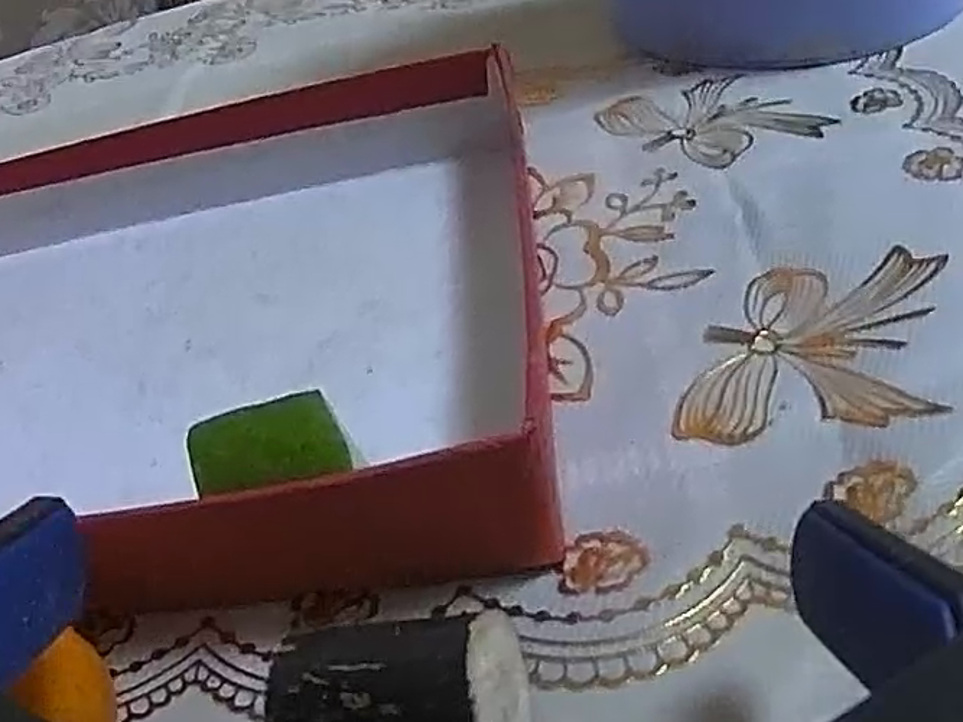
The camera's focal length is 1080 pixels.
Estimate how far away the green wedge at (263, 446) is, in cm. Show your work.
Actual span ≈ 3.1 cm
Endpoints: (190, 465), (343, 427)
Span in pixels = √((343 - 190)² + (465 - 427)²) = 158 px
Depth = focal length × actual span / span in pixels = 1080 × 3.1 / 158 = 21.2 cm
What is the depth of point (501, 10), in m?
0.487
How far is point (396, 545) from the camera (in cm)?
19.1
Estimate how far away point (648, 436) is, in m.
0.221
